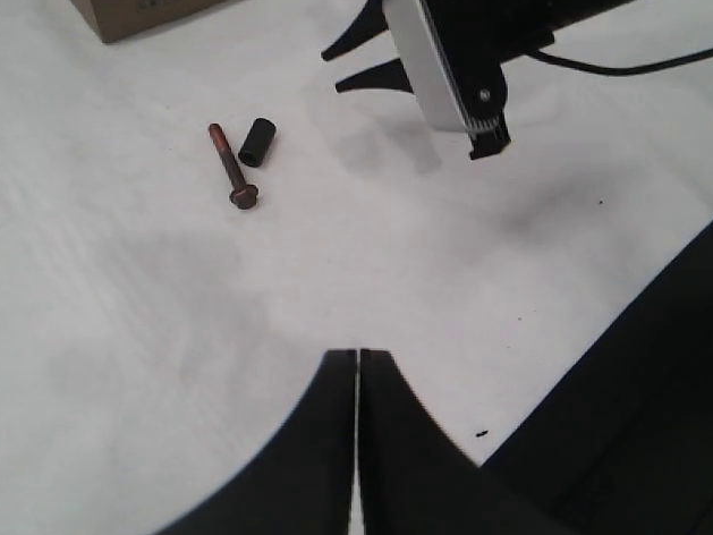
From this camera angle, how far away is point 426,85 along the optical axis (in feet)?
0.835

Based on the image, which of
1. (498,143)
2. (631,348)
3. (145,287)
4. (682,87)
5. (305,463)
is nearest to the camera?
(305,463)

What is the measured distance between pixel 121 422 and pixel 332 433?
28.1 centimetres

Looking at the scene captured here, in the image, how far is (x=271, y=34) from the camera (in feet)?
1.516

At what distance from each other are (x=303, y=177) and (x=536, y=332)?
0.656 feet

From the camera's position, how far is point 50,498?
305 mm

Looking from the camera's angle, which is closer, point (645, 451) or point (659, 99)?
point (645, 451)

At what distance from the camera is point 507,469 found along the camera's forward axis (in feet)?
1.147

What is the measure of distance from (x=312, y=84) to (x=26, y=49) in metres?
0.213

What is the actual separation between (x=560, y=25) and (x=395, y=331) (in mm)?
208

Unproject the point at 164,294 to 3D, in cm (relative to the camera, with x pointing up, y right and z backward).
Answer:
(-1.7, -12.2, -35.9)

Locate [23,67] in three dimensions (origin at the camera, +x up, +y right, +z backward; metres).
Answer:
(0.147, -0.244, -0.407)

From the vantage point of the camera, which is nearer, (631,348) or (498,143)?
(498,143)

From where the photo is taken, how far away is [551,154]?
462mm

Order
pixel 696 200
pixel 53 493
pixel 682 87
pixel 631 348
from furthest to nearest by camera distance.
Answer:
pixel 682 87 > pixel 696 200 > pixel 631 348 > pixel 53 493

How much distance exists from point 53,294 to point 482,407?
276 millimetres

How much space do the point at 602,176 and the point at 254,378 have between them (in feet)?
1.056

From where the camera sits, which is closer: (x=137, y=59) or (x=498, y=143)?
(x=498, y=143)

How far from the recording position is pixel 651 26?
0.553 m

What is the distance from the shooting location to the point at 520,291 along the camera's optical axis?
404 millimetres

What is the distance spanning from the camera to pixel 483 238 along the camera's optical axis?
417 mm

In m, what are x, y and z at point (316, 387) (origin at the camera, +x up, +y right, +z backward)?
(-0.021, -0.007, -0.098)

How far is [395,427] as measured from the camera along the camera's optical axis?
86 mm
